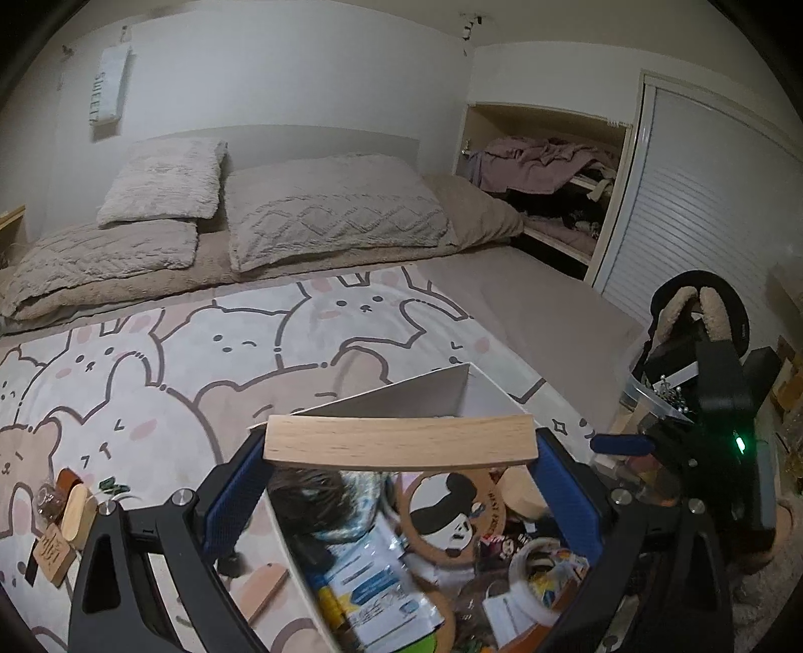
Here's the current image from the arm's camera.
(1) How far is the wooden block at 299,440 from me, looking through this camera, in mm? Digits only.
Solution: 102
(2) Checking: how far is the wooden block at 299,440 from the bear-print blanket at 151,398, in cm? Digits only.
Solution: 43.3
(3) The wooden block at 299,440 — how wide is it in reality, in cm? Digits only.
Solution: 1.8
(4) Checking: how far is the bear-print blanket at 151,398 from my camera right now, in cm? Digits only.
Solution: 35.9
